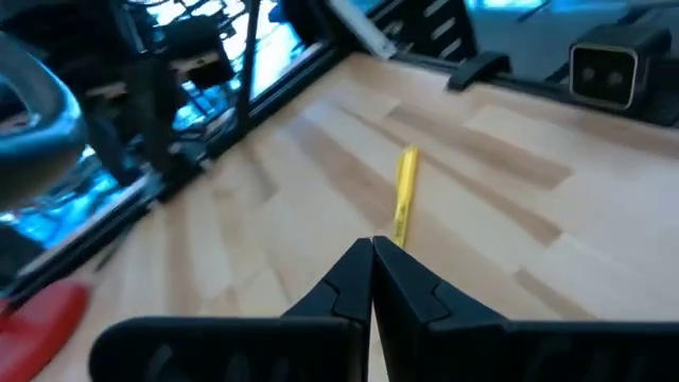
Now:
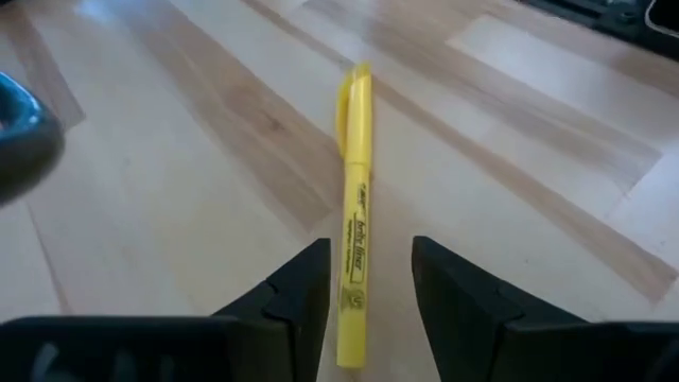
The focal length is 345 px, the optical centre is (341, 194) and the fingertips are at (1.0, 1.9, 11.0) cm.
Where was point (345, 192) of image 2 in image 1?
[396, 210]
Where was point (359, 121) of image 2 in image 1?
[405, 174]
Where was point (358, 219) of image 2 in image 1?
[399, 221]
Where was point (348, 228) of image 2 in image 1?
[394, 224]
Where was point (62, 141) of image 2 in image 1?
[270, 202]
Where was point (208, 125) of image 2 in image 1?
[335, 187]
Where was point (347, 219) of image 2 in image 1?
[395, 221]
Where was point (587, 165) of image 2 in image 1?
[527, 181]
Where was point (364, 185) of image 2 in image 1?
[405, 205]
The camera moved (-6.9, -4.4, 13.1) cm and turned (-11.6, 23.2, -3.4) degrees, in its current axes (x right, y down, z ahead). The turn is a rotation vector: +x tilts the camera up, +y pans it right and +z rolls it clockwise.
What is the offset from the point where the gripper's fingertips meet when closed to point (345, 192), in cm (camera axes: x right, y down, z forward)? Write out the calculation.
Same point in image 1: (396, 210)
Lens distortion: small
Corrected for the turn = (396, 210) rotated by (11.6, -23.2, 3.4) degrees = (255, 137)
Parallax in x = 255 - 345 = -90 px
Pixels from centre = 255 - 341 = -86 px
Depth = (focal length * move right - pixels from centre * move ahead) / parallax = (345 * (-6.9) - (-86) * 13.1) / (-90) = (-2380.5 - (-1126.6)) / (-90) = -1253.9 / (-90) = 13.9 cm
Right of the camera = (x - centre x) * depth / focal length = (345 - 341) * 13.9 / 345 = 0.2 cm
Down from the camera = (y - centre y) * depth / focal length = (192 - 194) * 13.9 / 345 = -0.1 cm
Offset = (right, down, depth) - fingertips = (0.2, -0.1, 13.9) - (1.0, 1.9, 11.0) = (-0.8, -2.0, 2.9) cm
Would closing now pinch that exact spot? no
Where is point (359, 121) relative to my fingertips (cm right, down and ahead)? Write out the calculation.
Same point in image 1: (405, 174)
Lens distortion: small
Corrected for the turn = (405, 174) rotated by (11.6, -23.2, 3.4) degrees = (266, 100)
Parallax in x = 266 - 359 = -93 px
Pixels from centre = 266 - 341 = -75 px
Depth = (focal length * move right - pixels from centre * move ahead) / parallax = (345 * (-6.9) - (-75) * 13.1) / (-93) = (-2380.5 - (-982.5)) / (-93) = -1398 / (-93) = 15.0 cm
Right of the camera = (x - centre x) * depth / focal length = (359 - 341) * 15.0 / 345 = 0.8 cm
Down from the camera = (y - centre y) * depth / focal length = (121 - 194) * 15.0 / 345 = -3.2 cm
Offset = (right, down, depth) - fingertips = (0.8, -3.2, 15.0) - (1.0, 1.9, 11.0) = (-0.2, -5.1, 4.0) cm
Would closing now pinch that exact spot? no
